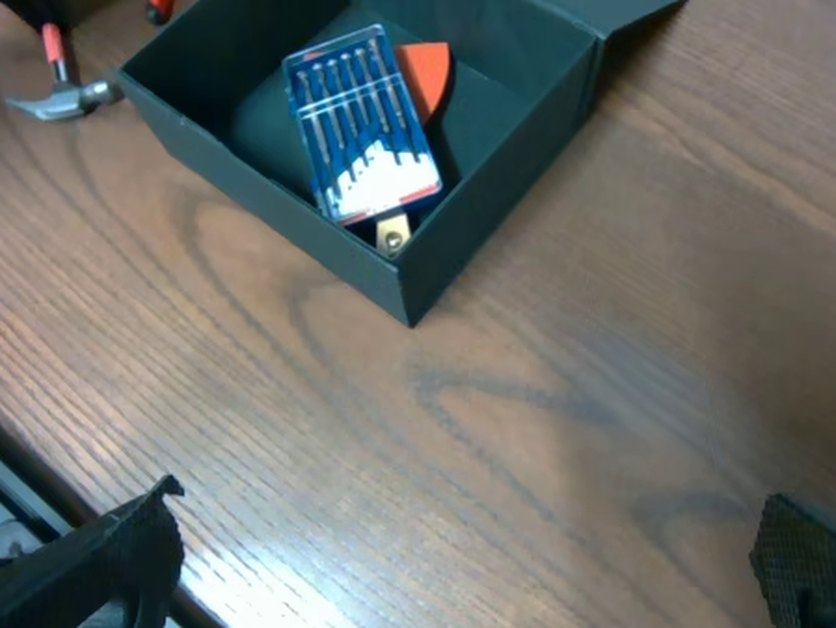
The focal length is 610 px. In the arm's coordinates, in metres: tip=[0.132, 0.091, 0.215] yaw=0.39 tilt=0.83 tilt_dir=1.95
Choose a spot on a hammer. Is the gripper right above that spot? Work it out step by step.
Hammer: at (71, 101)
Where the gripper would land: (457, 571)
Gap right in the picture ~ -0.256 m
Gap up in the picture ~ 0.282 m
Picture right, in the arm's axes = (cos(yaw), sin(yaw)) = (cos(0.39), sin(0.39)) = (0.925, 0.380)
Picture up, in the arm's axes = (-sin(yaw), cos(yaw)) = (-0.380, 0.925)
Move = gap right * picture right + gap up * picture up = -0.256 * (0.925, 0.380) + 0.282 * (-0.380, 0.925) = (-0.344, 0.164) m
Goal = tip + move = (0.132, 0.091) + (-0.344, 0.164) = (-0.212, 0.255) m
Length of the move = sqrt((-0.344)**2 + 0.164**2) = 0.381 m
Lined up (within 0.02 m)? 0.381 >= 0.02, so no
